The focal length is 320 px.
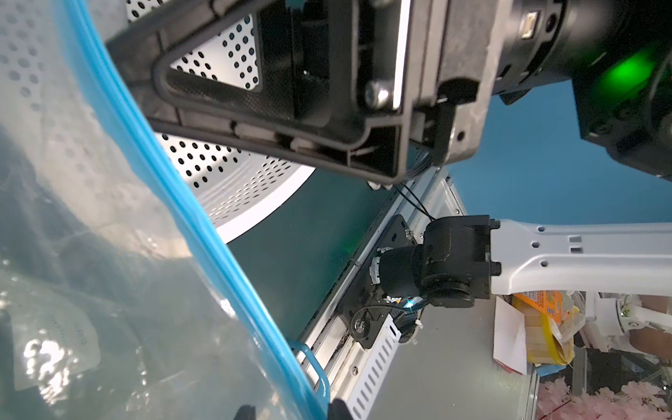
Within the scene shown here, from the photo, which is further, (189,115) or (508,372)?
(508,372)

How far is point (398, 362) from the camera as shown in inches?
17.91

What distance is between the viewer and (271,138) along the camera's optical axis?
0.093m

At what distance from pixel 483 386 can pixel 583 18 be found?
63.2 centimetres

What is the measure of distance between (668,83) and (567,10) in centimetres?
4.6

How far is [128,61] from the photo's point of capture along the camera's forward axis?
0.073 meters

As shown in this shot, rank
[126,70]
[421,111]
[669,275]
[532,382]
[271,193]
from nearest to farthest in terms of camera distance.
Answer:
[126,70] → [421,111] → [271,193] → [669,275] → [532,382]

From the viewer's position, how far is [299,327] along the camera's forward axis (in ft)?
1.138

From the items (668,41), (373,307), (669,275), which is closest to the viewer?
(668,41)

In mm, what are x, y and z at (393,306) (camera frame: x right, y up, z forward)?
(73, -122, 438)

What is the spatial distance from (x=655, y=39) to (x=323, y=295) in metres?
0.321

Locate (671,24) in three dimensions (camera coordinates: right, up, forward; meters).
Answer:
(0.109, 0.058, 0.127)

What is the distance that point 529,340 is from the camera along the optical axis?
2.409 feet

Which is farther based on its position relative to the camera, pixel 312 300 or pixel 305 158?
pixel 312 300

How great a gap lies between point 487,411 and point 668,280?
413 millimetres

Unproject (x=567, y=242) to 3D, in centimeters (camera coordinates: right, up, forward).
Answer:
(21.7, -3.0, 34.2)

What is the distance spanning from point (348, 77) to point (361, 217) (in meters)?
0.385

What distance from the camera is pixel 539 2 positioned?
12.1 centimetres

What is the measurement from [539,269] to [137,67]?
1.210 feet

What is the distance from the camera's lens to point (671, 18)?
0.416 feet

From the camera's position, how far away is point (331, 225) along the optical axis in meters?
0.420

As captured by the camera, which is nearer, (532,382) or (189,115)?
(189,115)

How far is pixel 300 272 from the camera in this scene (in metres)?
0.365
